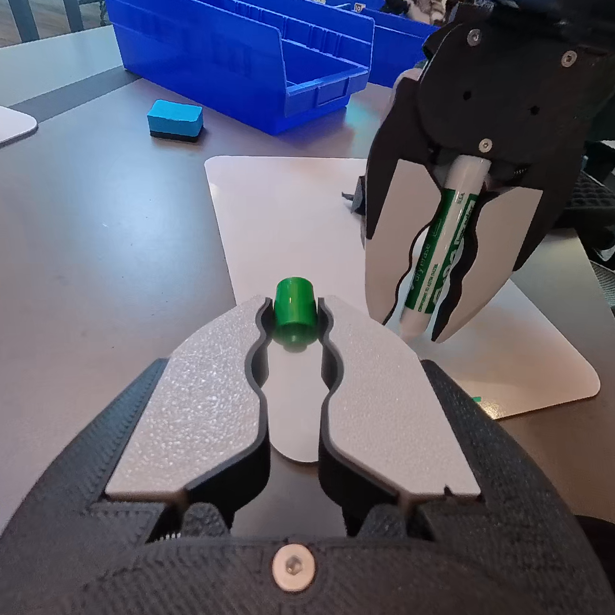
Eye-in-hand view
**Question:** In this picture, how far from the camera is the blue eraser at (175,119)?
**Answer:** It's 0.374 m away.

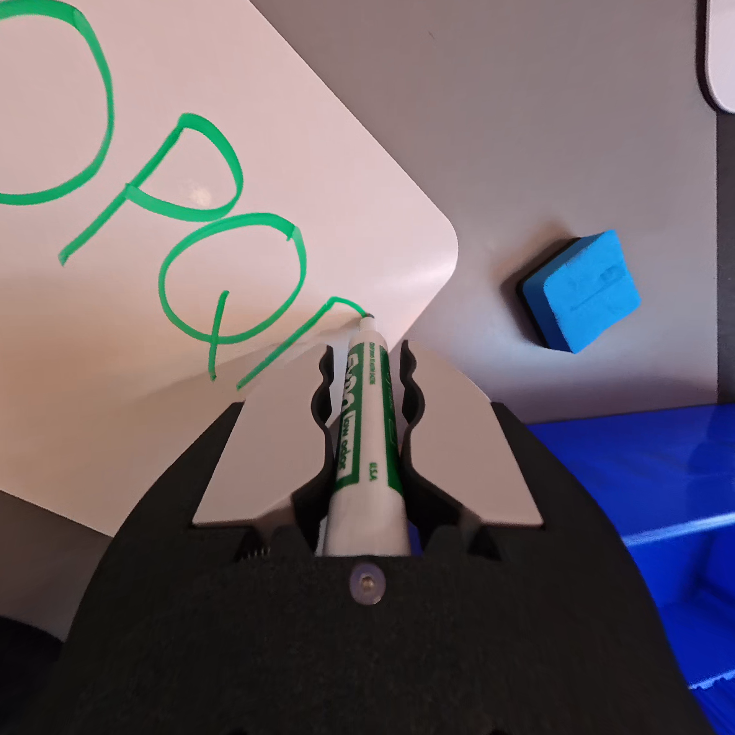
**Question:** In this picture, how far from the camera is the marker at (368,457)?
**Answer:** It's 0.075 m away.

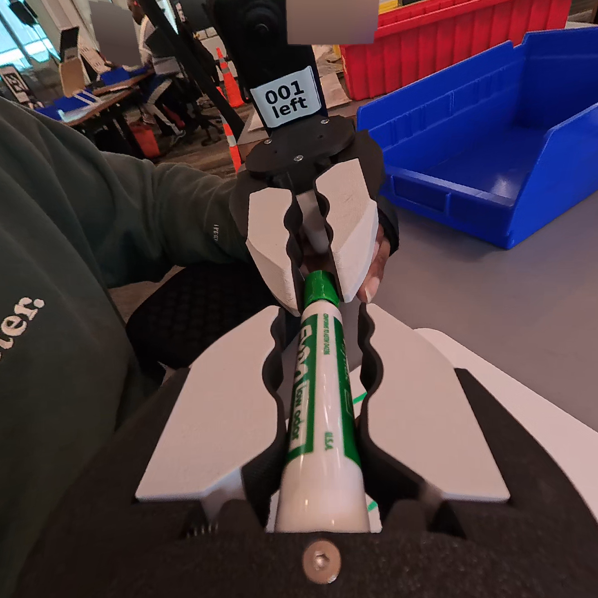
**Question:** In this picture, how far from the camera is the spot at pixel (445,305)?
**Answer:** It's 0.264 m away.

